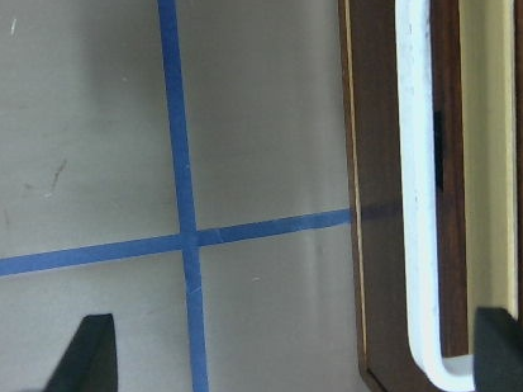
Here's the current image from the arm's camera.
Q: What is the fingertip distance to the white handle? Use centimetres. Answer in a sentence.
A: Right now, the white handle is 9.8 centimetres from the gripper tips.
